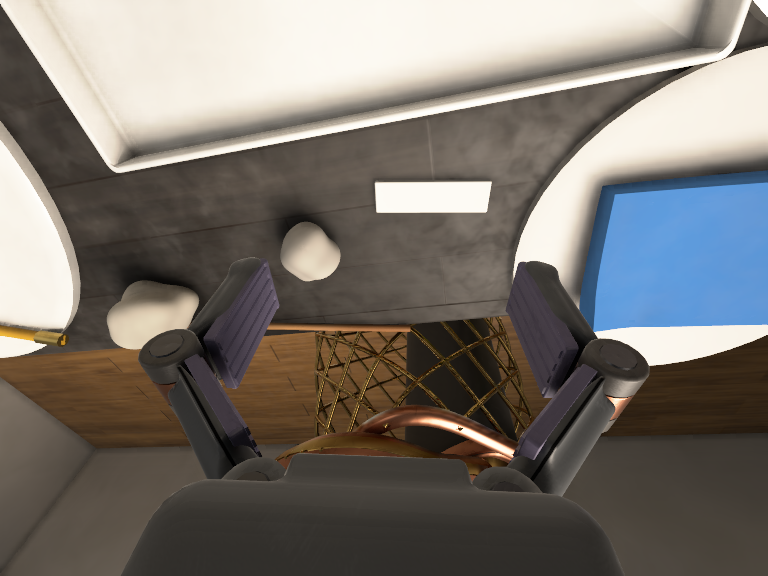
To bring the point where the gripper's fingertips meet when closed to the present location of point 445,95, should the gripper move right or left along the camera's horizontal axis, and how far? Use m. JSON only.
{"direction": "right", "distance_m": 0.061}

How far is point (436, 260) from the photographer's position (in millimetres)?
474

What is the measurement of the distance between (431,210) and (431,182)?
0.117 feet

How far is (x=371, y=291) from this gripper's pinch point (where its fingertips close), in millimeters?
382

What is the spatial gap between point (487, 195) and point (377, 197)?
134mm

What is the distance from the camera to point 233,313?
10.6 cm

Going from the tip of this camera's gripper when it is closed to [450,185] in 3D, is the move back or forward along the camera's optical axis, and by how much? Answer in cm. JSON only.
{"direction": "forward", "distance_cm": 26.4}

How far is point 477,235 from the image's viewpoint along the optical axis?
446mm

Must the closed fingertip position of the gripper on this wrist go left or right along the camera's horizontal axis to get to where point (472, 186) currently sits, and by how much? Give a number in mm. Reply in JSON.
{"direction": "right", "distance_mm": 103}

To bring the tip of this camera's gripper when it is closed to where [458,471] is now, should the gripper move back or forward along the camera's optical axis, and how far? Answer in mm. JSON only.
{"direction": "back", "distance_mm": 79}

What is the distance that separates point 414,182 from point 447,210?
0.055 meters

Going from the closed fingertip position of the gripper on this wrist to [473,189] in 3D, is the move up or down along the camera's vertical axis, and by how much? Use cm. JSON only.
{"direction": "up", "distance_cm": 11.7}

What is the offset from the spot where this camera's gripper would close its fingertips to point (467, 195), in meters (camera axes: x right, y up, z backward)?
(0.099, 0.111, -0.269)

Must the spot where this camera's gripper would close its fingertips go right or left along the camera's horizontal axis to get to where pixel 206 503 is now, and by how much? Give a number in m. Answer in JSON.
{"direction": "left", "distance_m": 0.030}

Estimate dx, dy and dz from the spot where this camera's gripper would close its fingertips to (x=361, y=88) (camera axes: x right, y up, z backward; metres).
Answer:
(-0.026, 0.207, -0.212)

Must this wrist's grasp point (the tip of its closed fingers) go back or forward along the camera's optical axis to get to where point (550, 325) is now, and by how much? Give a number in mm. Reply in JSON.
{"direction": "back", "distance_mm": 35}

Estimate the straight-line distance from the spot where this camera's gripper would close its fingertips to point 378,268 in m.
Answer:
0.355

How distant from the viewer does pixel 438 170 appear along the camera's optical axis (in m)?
0.398

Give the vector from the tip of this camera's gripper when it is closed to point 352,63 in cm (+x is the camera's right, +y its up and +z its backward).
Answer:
(-3.5, 22.4, -19.9)

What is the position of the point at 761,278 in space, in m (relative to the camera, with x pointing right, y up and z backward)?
(0.426, 0.011, -0.376)
